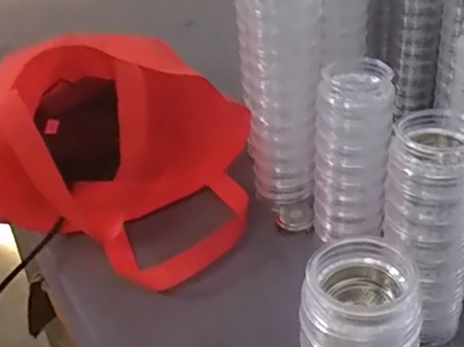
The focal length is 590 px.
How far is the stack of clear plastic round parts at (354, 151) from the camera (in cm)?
53.8
